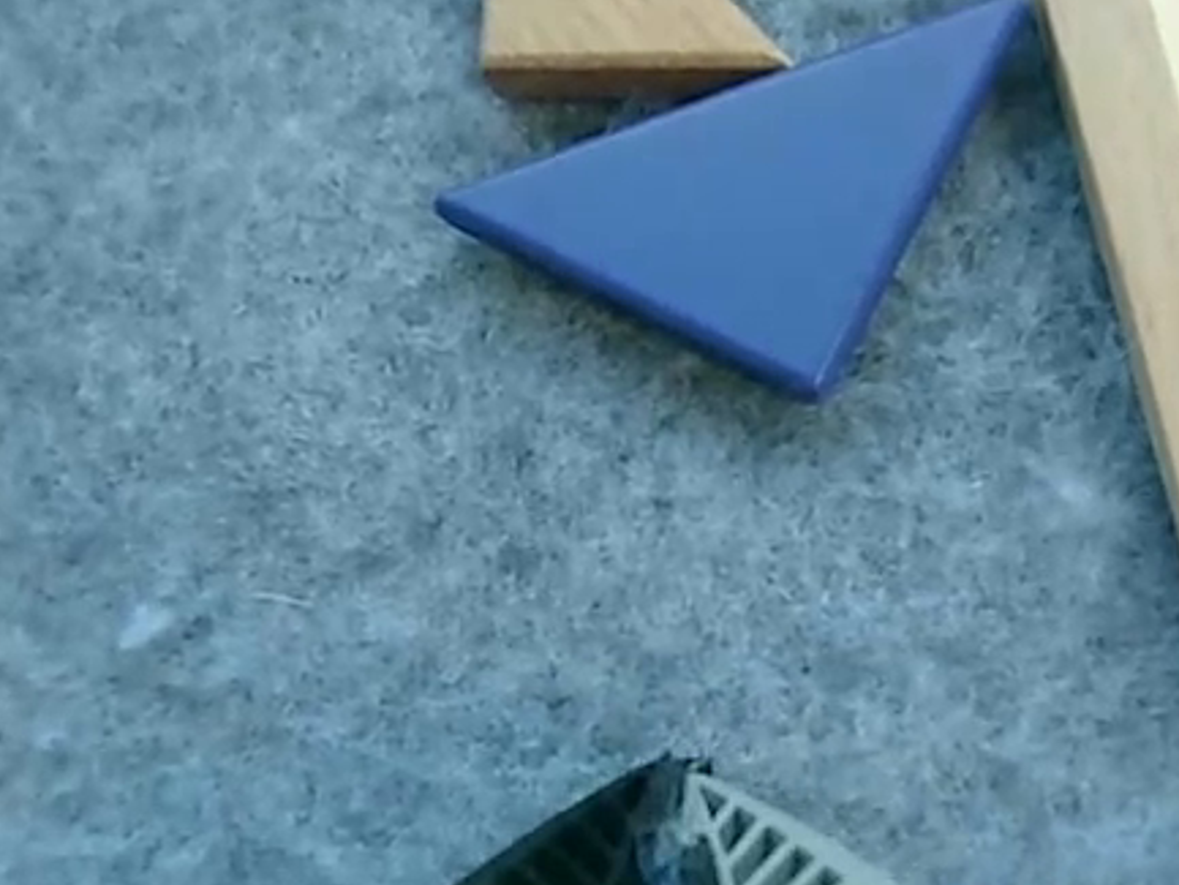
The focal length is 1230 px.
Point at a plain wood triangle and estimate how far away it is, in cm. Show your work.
Position in the image: (605, 23)
Edges: (483, 29), (761, 29)
Span in pixels = 761 - 483 = 278 px
True span ~ 3.0 cm
Distance from the camera = focal length * true span / span in pixels = 1230 * 3.0 / 278 = 13.3 cm
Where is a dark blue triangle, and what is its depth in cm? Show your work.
Position in the image: (755, 205)
Edges: (727, 88), (835, 382)
Span in pixels = sqrt((835 - 727)**2 + (382 - 88)**2) = 313 px
True span ~ 3.3 cm
Distance from the camera = focal length * true span / span in pixels = 1230 * 3.3 / 313 = 13.0 cm
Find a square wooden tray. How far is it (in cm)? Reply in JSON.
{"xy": [1174, 314], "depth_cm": 12.4}
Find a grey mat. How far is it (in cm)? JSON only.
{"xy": [211, 510], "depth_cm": 14.1}
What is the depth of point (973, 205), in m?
0.134
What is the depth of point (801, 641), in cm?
13.4
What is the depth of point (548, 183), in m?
0.129
